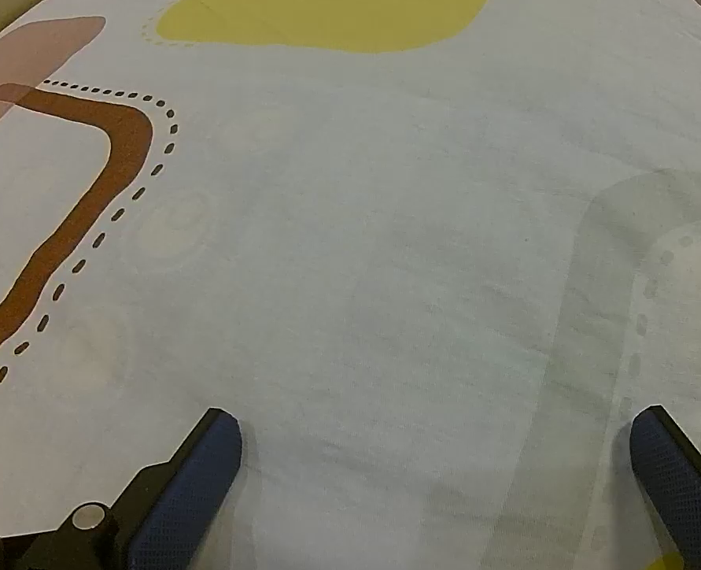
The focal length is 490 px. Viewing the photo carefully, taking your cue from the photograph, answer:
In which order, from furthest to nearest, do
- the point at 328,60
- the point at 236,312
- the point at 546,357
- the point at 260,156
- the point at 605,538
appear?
the point at 328,60 > the point at 260,156 > the point at 236,312 > the point at 546,357 > the point at 605,538

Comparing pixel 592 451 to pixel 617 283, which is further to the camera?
pixel 617 283

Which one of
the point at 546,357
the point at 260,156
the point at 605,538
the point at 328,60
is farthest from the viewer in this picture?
the point at 328,60

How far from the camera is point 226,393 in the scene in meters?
0.11

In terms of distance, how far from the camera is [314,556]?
88 mm

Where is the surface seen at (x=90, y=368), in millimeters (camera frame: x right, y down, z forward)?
(-75, 23, 122)

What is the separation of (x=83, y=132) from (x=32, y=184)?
0.04 meters

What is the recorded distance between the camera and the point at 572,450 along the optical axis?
0.09m

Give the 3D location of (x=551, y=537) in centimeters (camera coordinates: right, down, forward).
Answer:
(3.9, 5.2, 8.2)

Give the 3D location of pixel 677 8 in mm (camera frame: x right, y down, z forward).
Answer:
(197, -178, 214)

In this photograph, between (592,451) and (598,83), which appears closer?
(592,451)

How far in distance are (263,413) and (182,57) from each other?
19.8 cm

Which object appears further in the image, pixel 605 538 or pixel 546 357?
pixel 546 357

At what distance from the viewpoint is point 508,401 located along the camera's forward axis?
0.331 ft

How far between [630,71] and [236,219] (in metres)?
0.17

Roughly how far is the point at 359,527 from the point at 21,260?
15.1 centimetres

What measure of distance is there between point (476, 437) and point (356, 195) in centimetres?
8.0

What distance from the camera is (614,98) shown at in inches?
6.26

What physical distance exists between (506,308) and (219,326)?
7.4cm

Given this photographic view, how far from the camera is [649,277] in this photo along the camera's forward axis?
4.42 inches

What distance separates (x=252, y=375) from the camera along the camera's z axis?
0.11 meters

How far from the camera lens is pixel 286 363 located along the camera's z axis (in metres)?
0.12

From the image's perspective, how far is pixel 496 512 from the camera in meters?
0.09
